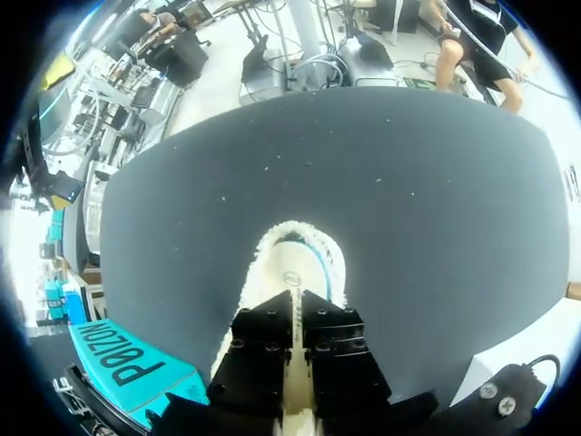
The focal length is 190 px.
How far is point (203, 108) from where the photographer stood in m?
1.234

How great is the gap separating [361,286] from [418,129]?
185mm

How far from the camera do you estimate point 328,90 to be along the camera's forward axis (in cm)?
19.9

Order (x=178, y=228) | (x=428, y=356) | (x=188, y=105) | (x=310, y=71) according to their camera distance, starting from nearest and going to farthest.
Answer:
(x=428, y=356) → (x=178, y=228) → (x=310, y=71) → (x=188, y=105)

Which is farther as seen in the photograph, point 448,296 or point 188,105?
point 188,105

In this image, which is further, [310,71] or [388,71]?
[310,71]

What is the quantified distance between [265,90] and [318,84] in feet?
0.954

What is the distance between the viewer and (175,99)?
129.4 centimetres

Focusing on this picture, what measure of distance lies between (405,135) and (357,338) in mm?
203

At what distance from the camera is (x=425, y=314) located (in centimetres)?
14.9

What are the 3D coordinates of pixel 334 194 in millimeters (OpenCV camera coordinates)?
(38, -28, 184)

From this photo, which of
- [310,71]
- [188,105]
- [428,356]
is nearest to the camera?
[428,356]

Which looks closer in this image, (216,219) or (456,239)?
(456,239)

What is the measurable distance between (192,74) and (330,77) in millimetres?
1529

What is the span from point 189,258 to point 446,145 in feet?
1.135

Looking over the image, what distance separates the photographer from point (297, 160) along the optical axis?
0.647ft

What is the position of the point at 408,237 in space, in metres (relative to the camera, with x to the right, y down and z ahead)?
(0.108, 0.013, 0.163)

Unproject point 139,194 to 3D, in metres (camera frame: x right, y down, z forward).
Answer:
(-0.292, -0.054, 0.267)

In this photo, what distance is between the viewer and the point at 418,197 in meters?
0.164

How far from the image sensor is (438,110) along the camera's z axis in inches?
6.39

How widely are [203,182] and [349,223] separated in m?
0.185

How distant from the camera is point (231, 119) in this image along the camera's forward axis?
0.228 metres

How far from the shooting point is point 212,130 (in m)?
0.234
